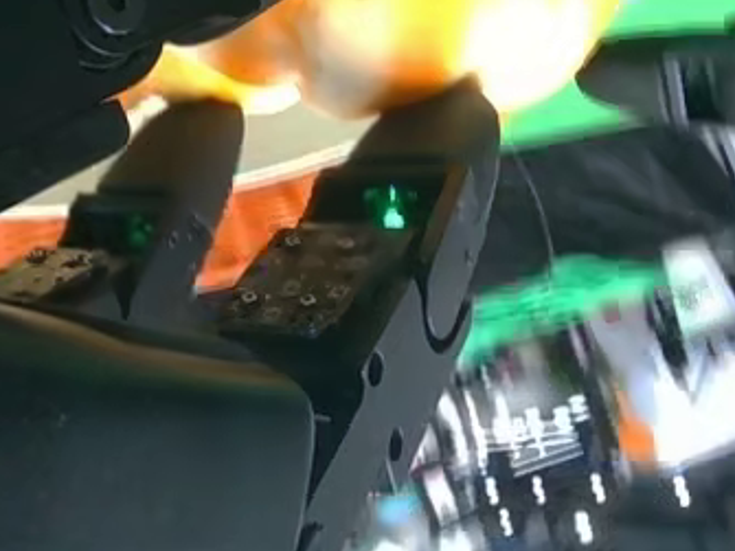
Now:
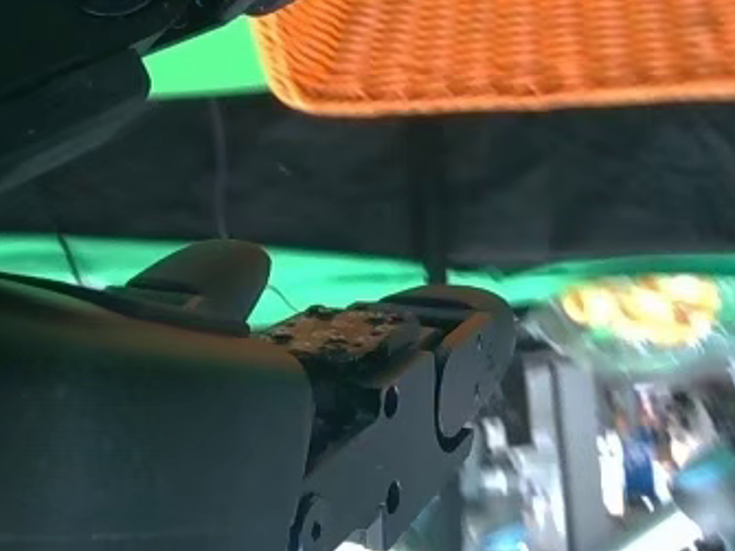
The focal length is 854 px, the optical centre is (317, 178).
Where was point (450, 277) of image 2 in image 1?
hidden
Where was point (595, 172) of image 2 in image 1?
hidden
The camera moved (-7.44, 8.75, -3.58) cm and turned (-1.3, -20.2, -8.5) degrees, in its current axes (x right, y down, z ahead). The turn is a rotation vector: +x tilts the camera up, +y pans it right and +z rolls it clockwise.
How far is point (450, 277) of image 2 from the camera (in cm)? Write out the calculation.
In image 1: hidden, so can't triangulate
Estimated depth ~ 93.5 cm
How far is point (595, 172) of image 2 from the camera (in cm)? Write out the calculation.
In image 1: hidden, so can't triangulate
Estimated depth ~ 93.3 cm
